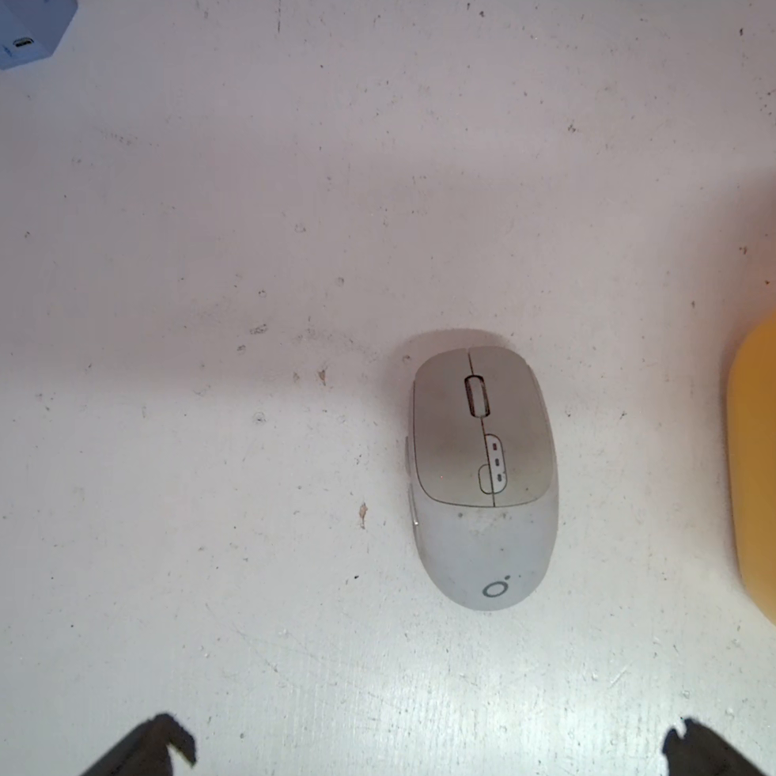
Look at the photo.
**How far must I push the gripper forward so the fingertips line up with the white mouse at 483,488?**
About 122 mm.

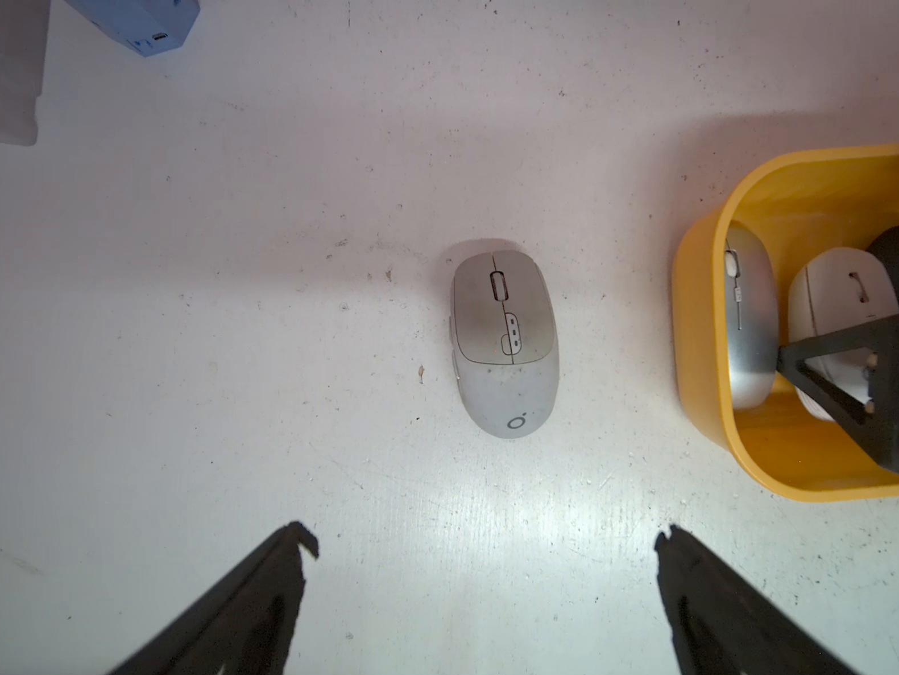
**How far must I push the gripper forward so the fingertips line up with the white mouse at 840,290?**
About 148 mm.

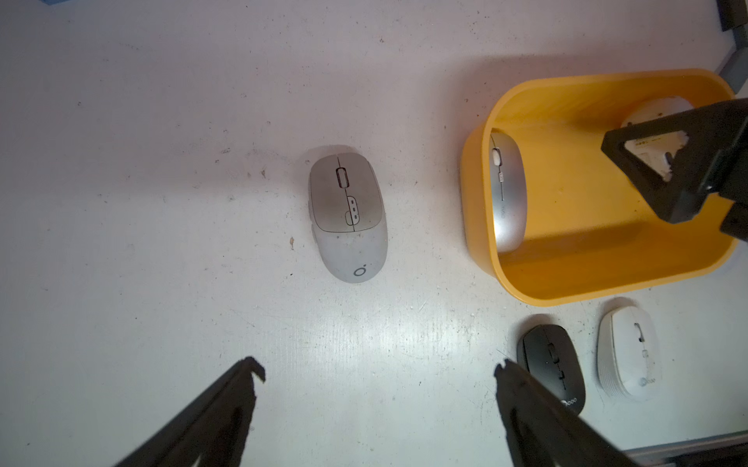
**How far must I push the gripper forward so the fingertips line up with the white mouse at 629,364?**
About 121 mm.

